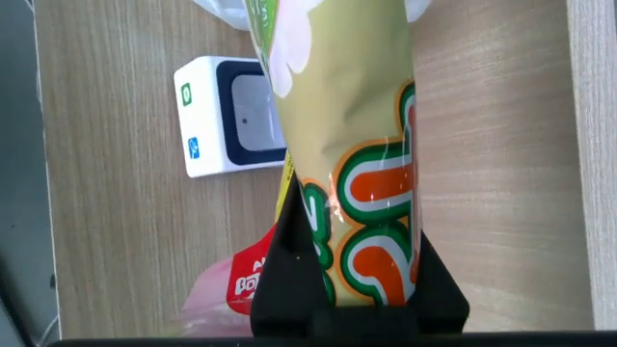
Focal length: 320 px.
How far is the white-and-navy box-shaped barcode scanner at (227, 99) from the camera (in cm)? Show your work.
True size: about 9.0 cm
Edge pixels: (222, 56), (237, 169)
Size in pixels = sqrt((237 - 222)^2 + (169 - 56)^2) = 114 px
Depth = focal length * true size / size in pixels = 320 * 9.0 / 114 = 25.3 cm
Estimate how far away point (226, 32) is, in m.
0.31
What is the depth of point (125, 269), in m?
0.25
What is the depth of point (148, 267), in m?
0.26
